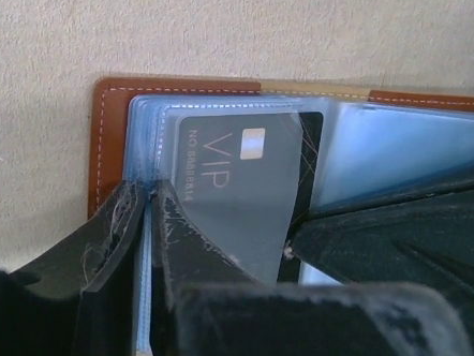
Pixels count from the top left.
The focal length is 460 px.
Along the direction of approach, how far does the silvery-grey credit card lie ahead of the tips? (Unit: centimetres)
Answer:
1.3cm
In order to align with the silvery-grey credit card, should the arm translate left or right?
Answer:
right
Am I, at my fingertips, closer than 5cm to the brown card holder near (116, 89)? Write 1 for yes and 0 for no.
Answer:
1
